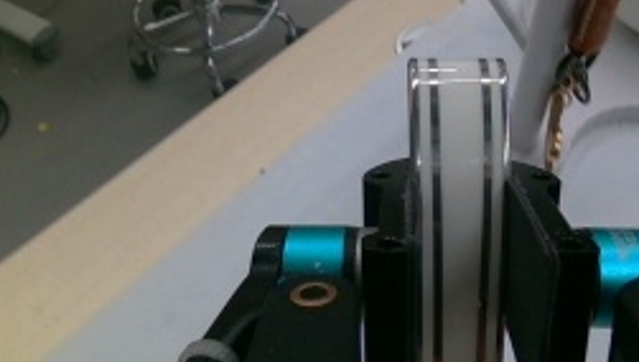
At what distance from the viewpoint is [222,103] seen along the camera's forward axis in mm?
410

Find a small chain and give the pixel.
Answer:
[558, 126]

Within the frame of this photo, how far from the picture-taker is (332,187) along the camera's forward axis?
333 mm

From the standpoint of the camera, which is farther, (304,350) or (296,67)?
(296,67)

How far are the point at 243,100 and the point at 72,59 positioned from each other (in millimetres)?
1141

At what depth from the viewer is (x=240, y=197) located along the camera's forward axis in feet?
1.113

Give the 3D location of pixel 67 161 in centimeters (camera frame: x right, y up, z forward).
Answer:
(-51.4, 4.0, 123.2)

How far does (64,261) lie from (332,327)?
328 millimetres

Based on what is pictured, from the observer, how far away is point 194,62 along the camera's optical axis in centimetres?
133.9

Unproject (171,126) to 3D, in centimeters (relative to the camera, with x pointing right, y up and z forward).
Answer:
(-31.0, 11.7, 124.4)

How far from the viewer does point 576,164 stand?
1.040 feet

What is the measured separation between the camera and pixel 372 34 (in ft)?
1.410

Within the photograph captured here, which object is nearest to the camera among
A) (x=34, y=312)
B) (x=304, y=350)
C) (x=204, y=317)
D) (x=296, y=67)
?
(x=304, y=350)

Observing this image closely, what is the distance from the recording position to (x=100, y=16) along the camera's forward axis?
1472 millimetres

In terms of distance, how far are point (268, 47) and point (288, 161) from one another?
1.038 m

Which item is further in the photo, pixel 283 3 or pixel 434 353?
pixel 283 3

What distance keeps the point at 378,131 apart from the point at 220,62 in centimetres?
103.9

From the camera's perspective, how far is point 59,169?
1.223m
